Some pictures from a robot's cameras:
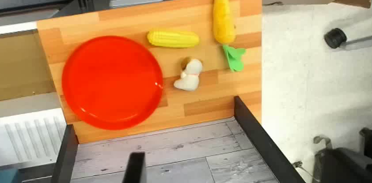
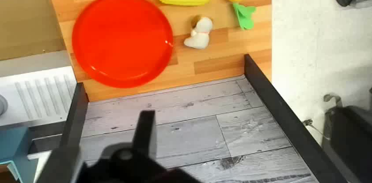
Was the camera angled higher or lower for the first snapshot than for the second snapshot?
higher

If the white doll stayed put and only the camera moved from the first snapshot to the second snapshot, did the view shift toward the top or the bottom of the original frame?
the bottom

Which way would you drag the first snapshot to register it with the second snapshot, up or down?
up

